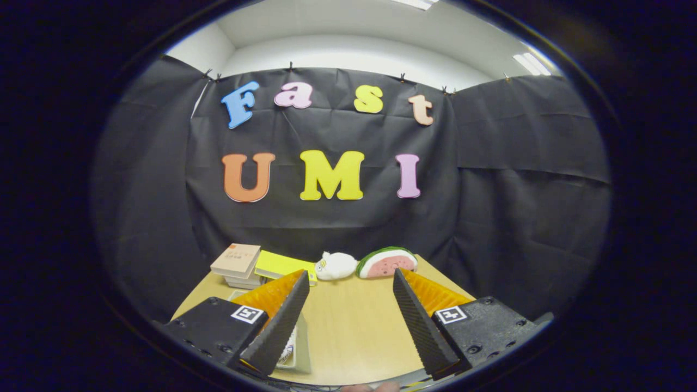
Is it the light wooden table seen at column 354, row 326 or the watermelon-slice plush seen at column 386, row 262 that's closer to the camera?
light wooden table
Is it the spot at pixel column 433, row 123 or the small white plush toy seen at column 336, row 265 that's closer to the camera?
small white plush toy seen at column 336, row 265
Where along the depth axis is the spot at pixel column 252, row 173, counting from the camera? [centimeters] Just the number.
81.9
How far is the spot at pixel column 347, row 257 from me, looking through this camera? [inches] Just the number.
28.8
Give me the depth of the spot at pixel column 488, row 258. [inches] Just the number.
30.9
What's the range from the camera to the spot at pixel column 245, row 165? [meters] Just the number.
0.804
